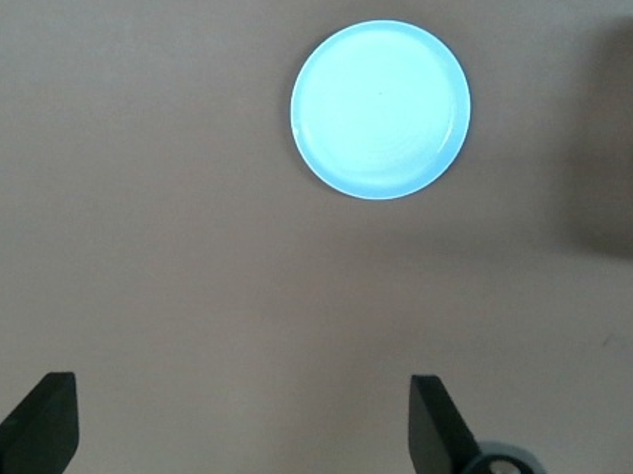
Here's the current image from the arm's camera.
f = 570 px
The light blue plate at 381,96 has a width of 18 cm.
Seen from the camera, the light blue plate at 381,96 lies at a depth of 59 cm.
